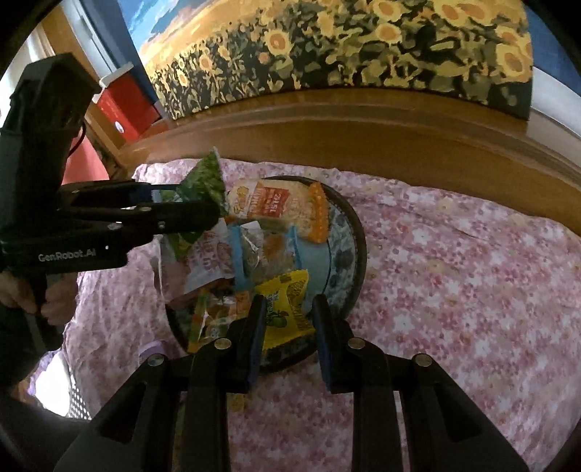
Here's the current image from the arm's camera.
Q1. What distance separates the spot at 252,264 from the spot at 399,228? Answer in mm.
A1. Roughly 109 mm.

Q2. Estimate how far from the lens the spot at 321,206 is. Answer in mm.
A2. It's about 177 mm away.

Q3. For this image, is the spot at 243,310 less than 300 mm away from the camera? (yes/no)
A3. yes

